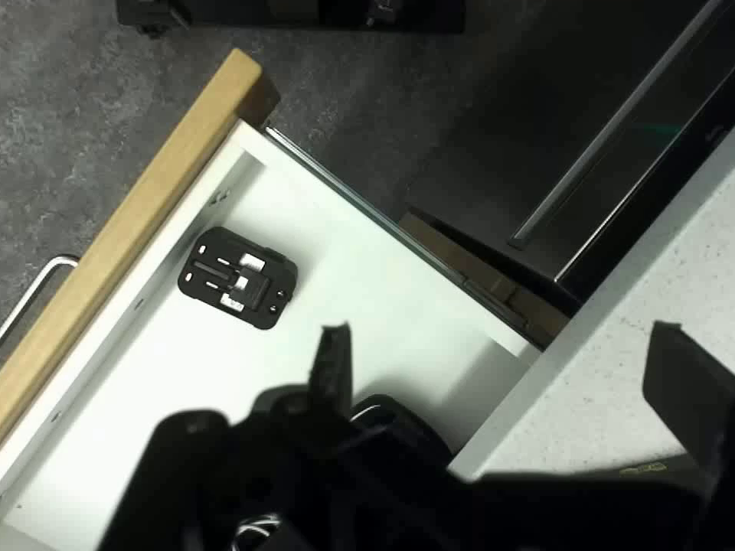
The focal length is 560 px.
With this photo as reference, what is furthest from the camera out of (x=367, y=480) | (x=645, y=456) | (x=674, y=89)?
(x=674, y=89)

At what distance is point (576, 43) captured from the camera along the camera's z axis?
668mm

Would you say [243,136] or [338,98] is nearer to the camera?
[243,136]

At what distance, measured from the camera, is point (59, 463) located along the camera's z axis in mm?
435

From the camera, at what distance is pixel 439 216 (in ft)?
2.363

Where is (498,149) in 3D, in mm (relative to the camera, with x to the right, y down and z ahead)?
(159, -153, 676)

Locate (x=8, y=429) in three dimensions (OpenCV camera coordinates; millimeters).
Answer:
(-210, 91, 339)

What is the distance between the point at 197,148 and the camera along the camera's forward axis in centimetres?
30.8

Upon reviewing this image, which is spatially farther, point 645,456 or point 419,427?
point 419,427

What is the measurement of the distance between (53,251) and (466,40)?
907mm

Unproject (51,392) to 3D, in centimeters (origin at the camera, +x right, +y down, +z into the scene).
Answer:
(-18.7, 6.9, 34.1)

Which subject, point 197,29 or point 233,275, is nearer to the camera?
point 233,275

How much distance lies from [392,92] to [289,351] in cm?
80.5

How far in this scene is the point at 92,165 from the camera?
1.097m

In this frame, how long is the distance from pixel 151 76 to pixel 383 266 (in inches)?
33.78

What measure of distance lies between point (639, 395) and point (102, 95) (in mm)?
1082

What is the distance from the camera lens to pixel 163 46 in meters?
1.064

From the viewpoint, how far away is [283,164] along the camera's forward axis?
34.0 centimetres

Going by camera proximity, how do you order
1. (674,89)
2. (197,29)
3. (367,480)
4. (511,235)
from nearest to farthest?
(367,480)
(674,89)
(511,235)
(197,29)

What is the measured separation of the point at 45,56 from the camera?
105.5cm

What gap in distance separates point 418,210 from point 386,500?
81.2 cm

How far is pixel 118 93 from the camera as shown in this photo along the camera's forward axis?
1.075 metres

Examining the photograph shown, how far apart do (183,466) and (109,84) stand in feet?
3.744
